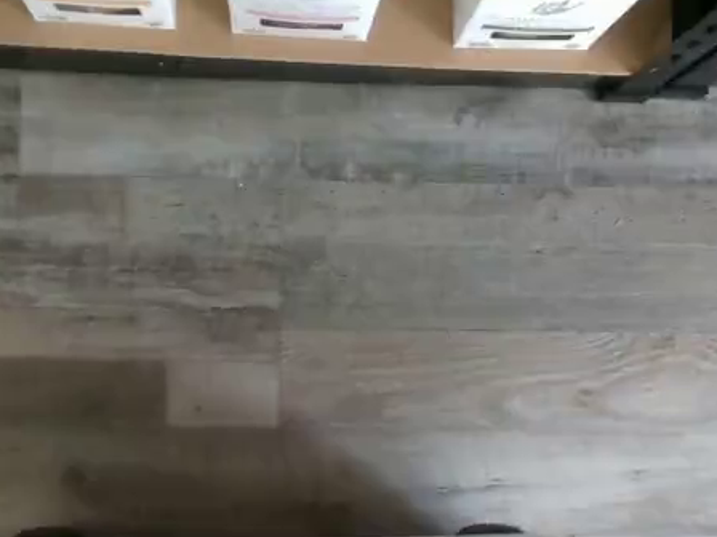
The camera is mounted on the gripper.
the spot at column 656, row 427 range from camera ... 95 cm
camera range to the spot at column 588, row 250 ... 95 cm
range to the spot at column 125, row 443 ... 89 cm
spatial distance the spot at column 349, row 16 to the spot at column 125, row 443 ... 43 cm
